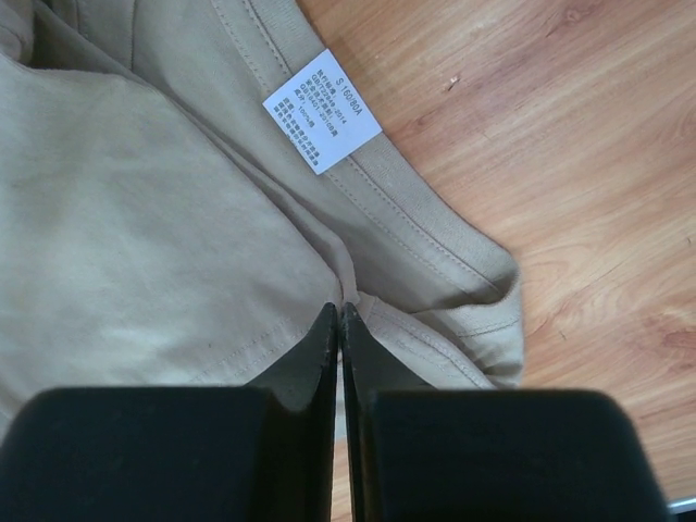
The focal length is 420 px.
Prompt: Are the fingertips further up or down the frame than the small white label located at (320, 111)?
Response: down

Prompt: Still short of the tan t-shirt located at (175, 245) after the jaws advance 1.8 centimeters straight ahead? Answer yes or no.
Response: yes

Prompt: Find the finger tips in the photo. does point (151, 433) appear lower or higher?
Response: lower

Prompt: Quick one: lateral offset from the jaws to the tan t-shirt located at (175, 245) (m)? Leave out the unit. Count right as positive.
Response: -0.07

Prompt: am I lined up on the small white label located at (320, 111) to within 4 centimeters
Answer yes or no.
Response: no

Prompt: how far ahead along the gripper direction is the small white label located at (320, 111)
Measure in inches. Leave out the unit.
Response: 2

